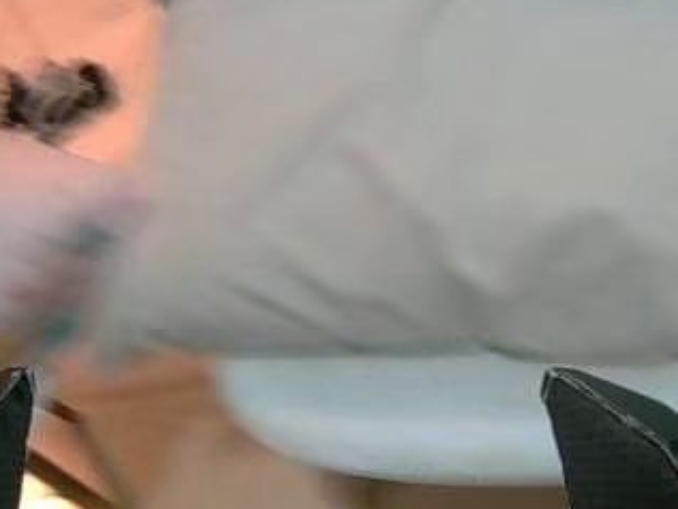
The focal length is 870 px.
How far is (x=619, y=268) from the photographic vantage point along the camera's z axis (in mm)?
536

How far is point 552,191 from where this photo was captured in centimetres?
55.2

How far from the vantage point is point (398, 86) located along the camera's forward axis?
2.037 feet

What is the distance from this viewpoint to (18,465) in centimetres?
9.8

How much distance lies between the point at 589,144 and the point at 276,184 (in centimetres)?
20.5

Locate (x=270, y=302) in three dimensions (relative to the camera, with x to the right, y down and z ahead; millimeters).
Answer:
(-48, 33, 600)

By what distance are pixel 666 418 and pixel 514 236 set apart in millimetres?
461

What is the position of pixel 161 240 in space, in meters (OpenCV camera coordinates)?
(-0.133, -0.011, 0.640)

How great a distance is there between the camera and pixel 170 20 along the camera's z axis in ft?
2.68

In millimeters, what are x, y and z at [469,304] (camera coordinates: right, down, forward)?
(81, 32, 565)

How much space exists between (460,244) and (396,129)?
0.316ft

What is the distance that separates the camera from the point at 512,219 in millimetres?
554

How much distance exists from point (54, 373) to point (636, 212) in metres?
0.48

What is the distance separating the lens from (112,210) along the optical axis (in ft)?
2.21

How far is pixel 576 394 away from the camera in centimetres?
10.9

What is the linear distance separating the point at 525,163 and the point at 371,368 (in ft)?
0.60

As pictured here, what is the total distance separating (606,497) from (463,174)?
48.0cm

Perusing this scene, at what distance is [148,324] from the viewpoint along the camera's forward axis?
2.085 feet
